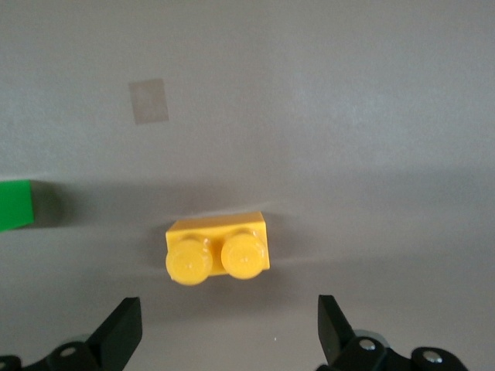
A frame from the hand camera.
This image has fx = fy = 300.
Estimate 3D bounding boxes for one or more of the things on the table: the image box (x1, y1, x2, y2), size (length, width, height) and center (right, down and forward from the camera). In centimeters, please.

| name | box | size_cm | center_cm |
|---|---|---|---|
| yellow toy brick | [166, 212, 270, 285] | [6.1, 3.2, 5.2] | [-1.9, 3.8, 19.6] |

